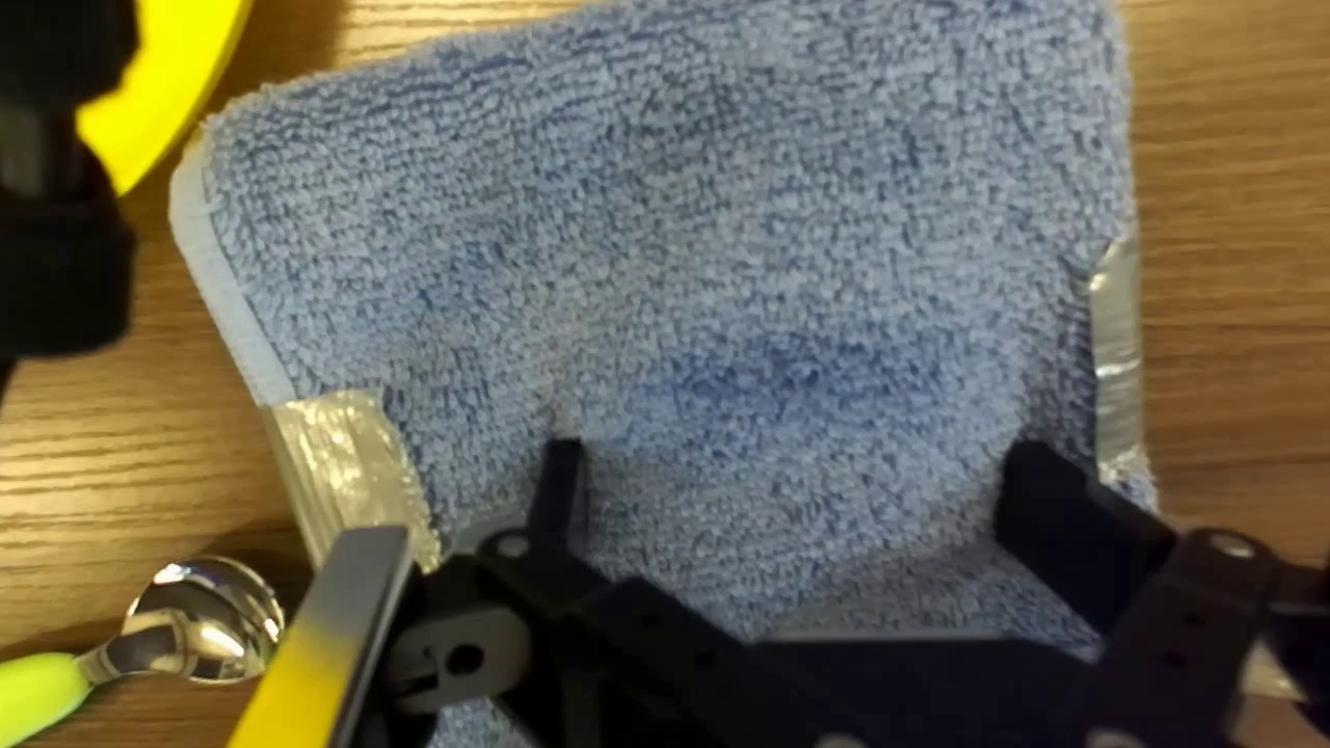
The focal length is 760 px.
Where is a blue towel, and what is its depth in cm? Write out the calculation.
Location: (708, 250)
Opposite edges: (218, 326), (1089, 326)
Span in the image = 1089 - 218 = 871 px
Actual span ~ 17.9 cm
Distance from the camera = focal length * actual span / span in the image = 760 * 17.9 / 871 = 15.6 cm
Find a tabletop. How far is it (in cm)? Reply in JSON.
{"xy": [1238, 261], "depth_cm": 17.3}
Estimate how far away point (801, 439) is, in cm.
16.3
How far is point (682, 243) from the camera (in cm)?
15.5
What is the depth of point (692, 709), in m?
0.076
